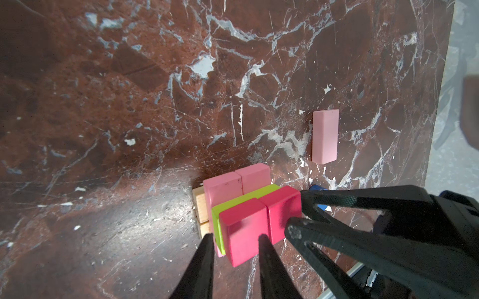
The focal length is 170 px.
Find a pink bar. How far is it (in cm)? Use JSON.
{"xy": [326, 117], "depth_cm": 19.6}
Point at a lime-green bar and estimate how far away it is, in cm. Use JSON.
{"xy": [258, 193], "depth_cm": 13.6}
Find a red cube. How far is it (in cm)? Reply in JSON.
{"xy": [282, 201], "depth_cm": 11.9}
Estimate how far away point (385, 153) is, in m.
0.311
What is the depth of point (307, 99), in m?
0.198
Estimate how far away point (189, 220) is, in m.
0.153
